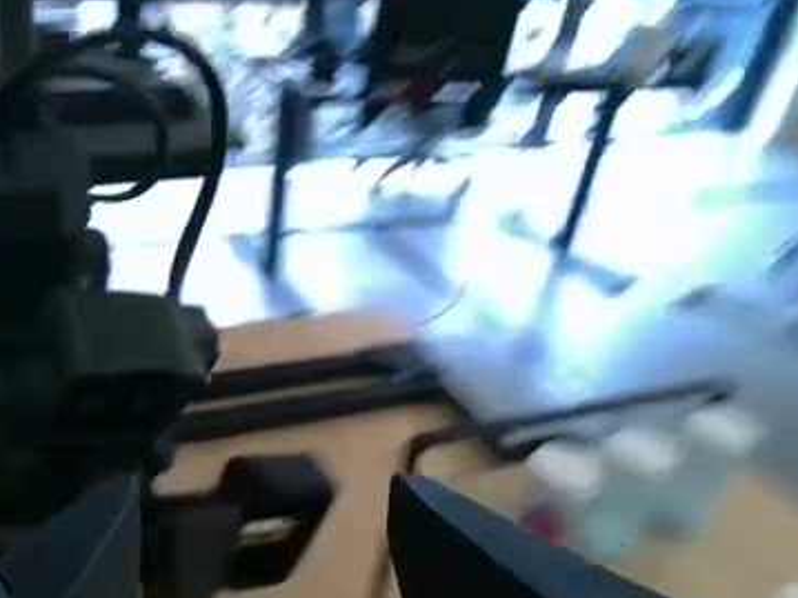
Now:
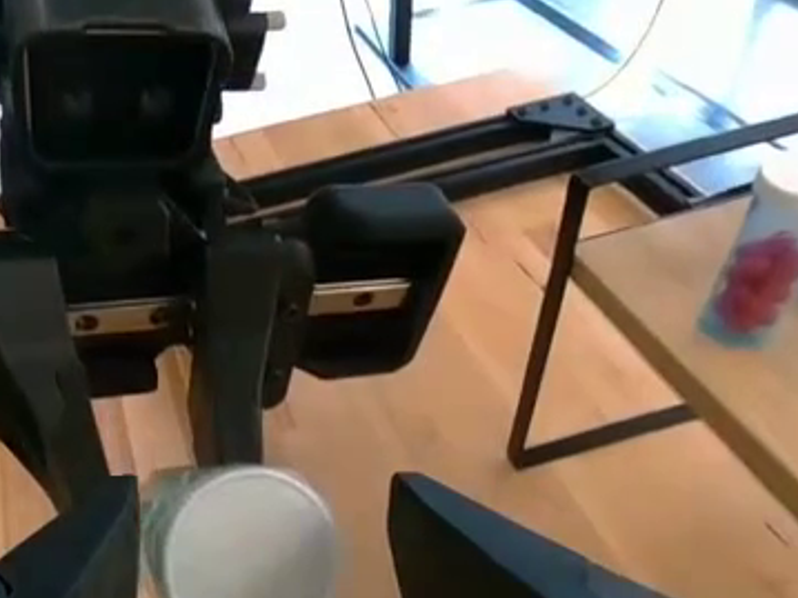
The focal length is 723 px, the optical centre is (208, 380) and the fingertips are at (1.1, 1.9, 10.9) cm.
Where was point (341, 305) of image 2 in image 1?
[250, 540]
